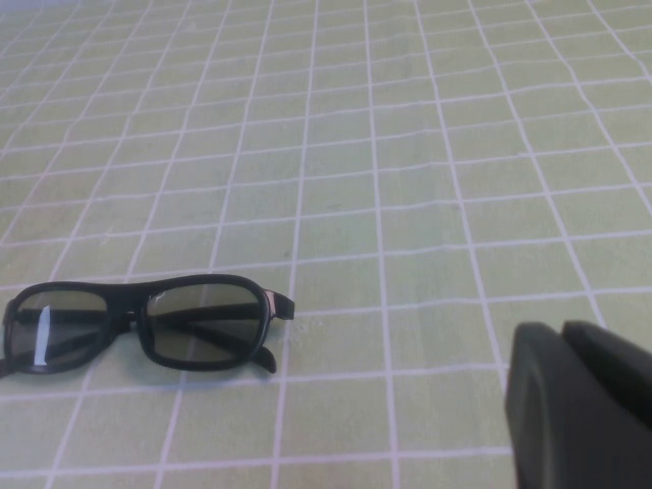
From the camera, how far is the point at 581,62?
0.476m

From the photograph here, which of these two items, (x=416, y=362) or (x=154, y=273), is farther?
(x=154, y=273)

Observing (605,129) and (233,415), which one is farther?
(605,129)

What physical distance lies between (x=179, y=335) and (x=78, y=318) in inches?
2.09

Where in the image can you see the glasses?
[144,324]

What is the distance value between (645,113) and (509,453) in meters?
0.276

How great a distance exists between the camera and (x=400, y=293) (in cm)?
32.3

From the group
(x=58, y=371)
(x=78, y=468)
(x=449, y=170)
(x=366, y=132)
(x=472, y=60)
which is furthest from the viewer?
(x=472, y=60)

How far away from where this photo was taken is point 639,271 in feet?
1.025

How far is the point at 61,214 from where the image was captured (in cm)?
41.7

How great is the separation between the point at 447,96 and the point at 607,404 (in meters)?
0.410

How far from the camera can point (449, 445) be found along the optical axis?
256mm

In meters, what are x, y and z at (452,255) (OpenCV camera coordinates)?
(0.071, -0.001, 0.339)

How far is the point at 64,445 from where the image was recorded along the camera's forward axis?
281 mm

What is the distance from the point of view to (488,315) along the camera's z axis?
0.305 metres

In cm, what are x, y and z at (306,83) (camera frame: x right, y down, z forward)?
(-1.5, -14.5, 51.3)

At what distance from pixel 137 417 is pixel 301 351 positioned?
0.268 feet

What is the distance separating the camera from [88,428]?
11.30 inches
